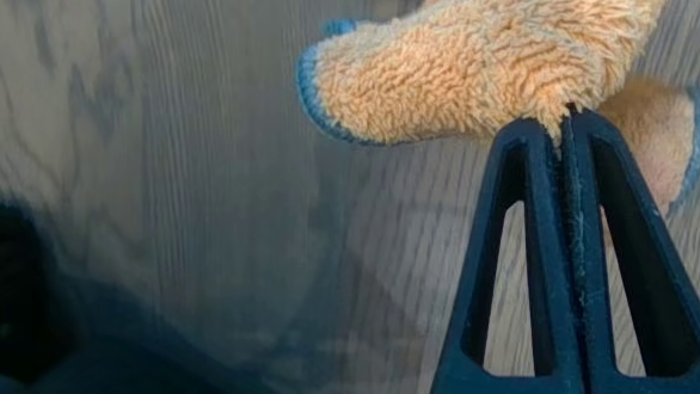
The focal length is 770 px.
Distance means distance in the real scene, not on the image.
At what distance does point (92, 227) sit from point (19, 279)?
56 millimetres

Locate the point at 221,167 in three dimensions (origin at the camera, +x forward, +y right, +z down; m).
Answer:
(0.539, -0.082, -0.019)

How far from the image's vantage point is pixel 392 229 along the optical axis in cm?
53.5

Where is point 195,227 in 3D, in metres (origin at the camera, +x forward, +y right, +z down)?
(0.566, -0.103, 0.021)

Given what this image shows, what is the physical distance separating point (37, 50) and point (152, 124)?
82mm

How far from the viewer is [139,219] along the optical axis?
572 millimetres

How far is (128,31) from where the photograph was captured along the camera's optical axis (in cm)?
50.8

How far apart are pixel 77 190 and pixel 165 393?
153 millimetres

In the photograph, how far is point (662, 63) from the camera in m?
0.45

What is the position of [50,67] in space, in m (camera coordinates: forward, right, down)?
(0.531, -0.186, -0.083)

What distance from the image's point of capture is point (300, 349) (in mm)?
598

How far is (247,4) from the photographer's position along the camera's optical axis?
483mm

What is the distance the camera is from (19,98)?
0.55m

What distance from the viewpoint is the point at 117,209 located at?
1.874 feet

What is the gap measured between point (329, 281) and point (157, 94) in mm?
171

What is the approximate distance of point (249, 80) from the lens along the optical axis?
0.51 meters

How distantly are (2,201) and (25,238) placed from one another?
0.101 feet
